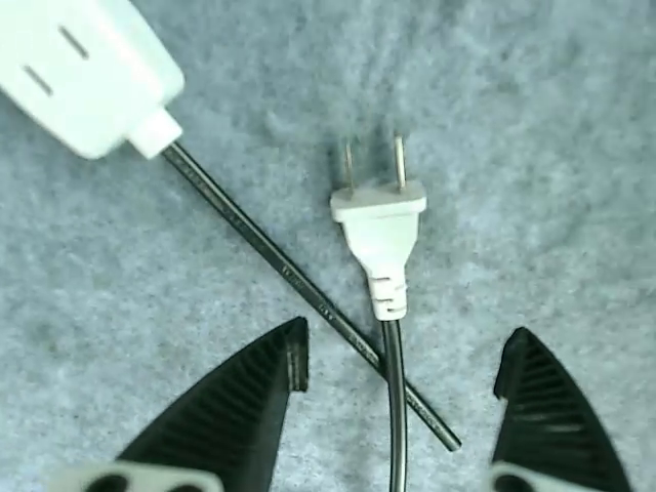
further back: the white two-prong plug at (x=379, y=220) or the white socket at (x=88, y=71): white two-prong plug
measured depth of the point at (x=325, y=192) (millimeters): 125
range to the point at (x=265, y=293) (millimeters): 138
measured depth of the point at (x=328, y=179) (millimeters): 123
